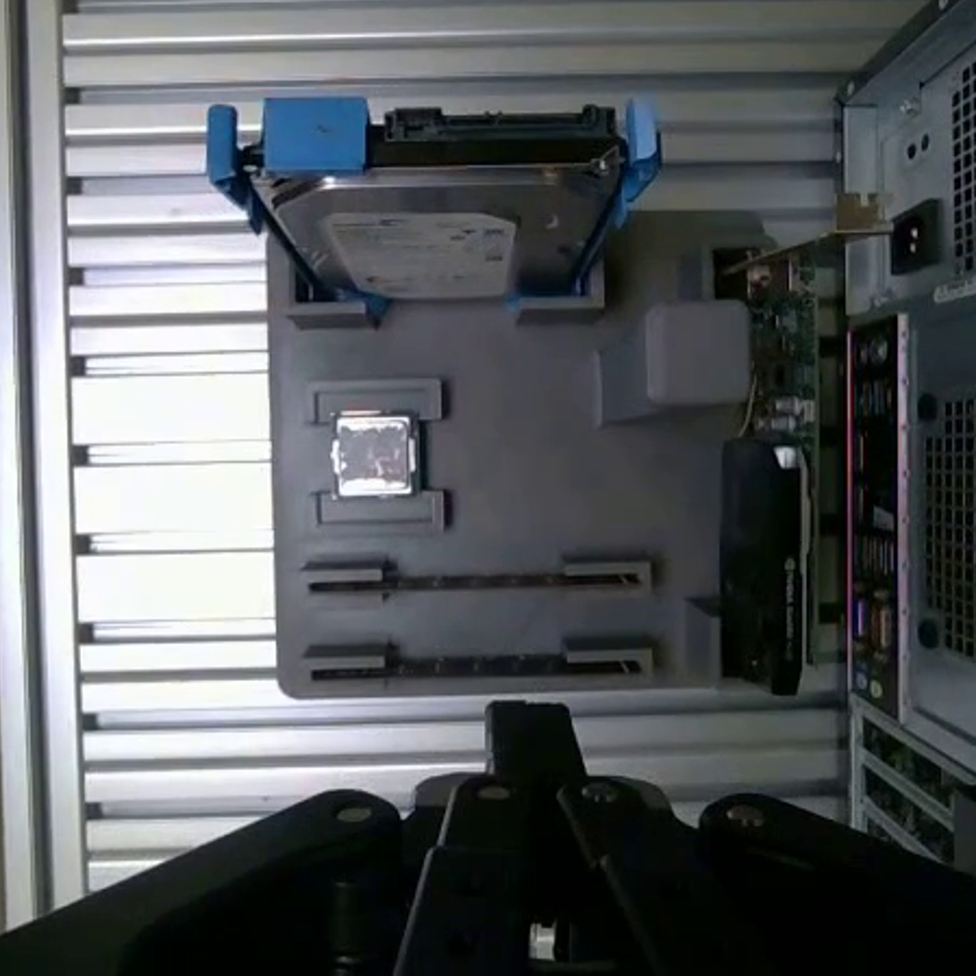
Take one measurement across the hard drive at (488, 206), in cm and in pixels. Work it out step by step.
Physical size ≈ 11.3 cm
Opposite edges: (237, 203), (626, 209)
Size in pixels = sqrt((626 - 237)^2 + (209 - 203)^2) = 389 px
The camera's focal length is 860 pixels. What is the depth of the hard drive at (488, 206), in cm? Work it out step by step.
Distance = focal length * physical size / size in pixels = 860 * 11.3 / 389 = 25.0 cm
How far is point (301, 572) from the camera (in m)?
0.35
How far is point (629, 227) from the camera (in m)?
0.37
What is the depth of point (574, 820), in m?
0.10
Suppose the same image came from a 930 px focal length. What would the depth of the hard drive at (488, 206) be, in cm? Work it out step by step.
Distance = focal length * physical size / size in pixels = 930 * 11.3 / 389 = 27.0 cm
